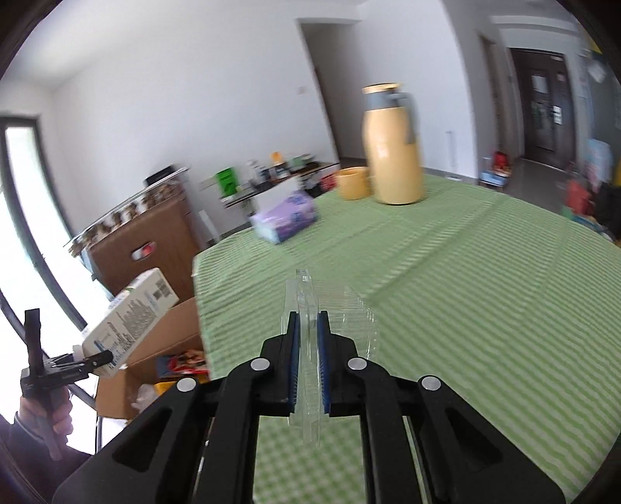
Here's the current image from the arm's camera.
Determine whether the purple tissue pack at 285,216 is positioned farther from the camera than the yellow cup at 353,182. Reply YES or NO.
NO
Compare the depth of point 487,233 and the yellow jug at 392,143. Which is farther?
The yellow jug at 392,143
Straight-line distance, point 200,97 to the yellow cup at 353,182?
2.22 m
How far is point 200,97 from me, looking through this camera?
1.85 m
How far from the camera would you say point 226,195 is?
2.32 m
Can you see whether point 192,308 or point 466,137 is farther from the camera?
Point 466,137
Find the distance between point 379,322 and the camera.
0.30 m
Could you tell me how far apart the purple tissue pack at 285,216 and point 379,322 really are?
0.34 m
